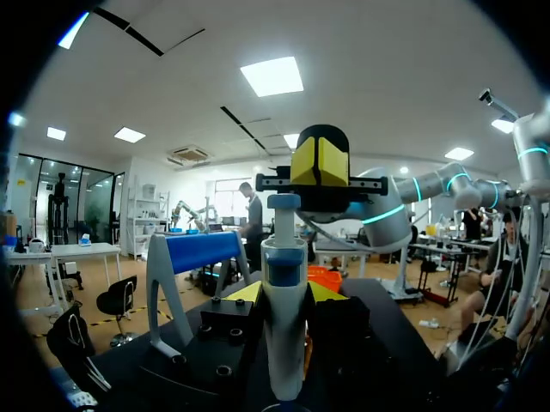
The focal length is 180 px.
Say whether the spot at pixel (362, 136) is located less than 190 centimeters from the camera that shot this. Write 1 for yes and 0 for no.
0
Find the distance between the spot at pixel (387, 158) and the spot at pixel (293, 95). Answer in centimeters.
Looks like 283.6 centimeters.
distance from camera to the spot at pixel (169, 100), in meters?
Maybe 1.774 meters.
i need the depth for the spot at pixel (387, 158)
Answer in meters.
Its depth is about 3.644 meters.
